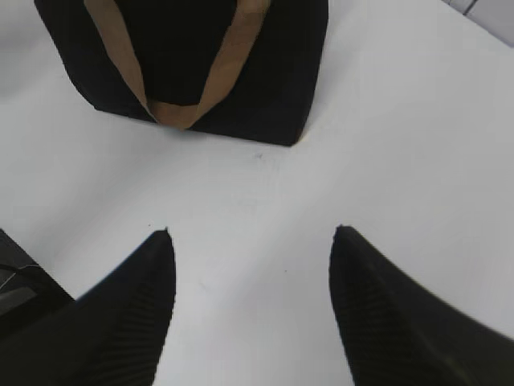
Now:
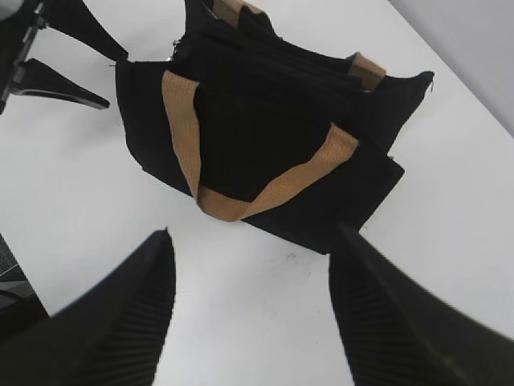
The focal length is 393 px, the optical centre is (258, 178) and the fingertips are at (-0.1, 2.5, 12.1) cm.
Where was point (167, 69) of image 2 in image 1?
out of view
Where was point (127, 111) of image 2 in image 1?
[55, 28]
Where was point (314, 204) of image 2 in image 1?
[259, 82]
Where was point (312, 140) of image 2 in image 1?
out of view
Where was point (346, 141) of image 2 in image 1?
out of view
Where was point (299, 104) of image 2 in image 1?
out of view
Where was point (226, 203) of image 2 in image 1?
[179, 113]
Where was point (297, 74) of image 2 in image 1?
out of view
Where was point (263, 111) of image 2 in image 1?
out of view
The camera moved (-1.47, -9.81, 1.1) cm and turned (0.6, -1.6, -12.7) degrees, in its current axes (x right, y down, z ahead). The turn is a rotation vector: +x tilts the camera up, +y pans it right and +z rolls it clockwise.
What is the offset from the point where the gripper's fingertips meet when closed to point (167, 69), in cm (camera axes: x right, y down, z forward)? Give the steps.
Match in image 1: out of view, so can't triangulate
Depth ~ 28.8 cm
Right of the camera = (x - centre x) * depth / focal length = (167 - 258) * 28.8 / 393 = -6.7 cm
Down from the camera = (y - centre y) * depth / focal length = (69 - 178) * 28.8 / 393 = -8.0 cm
Offset = (right, down, depth) - fingertips = (-6.7, -8.0, 28.8) - (-0.1, 2.5, 12.1) = (-6.6, -10.5, 16.7) cm
Would the fingertips close on that exact spot? no
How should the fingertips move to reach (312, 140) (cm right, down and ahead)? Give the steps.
Match in image 1: out of view, so can't triangulate
Depth ~ 29.0 cm
Right of the camera = (x - centre x) * depth / focal length = (312 - 258) * 29.0 / 393 = 4.0 cm
Down from the camera = (y - centre y) * depth / focal length = (140 - 178) * 29.0 / 393 = -2.8 cm
Offset = (right, down, depth) - fingertips = (4.0, -2.8, 29.0) - (-0.1, 2.5, 12.1) = (4.1, -5.3, 16.9) cm
Would the fingertips close on that exact spot? no
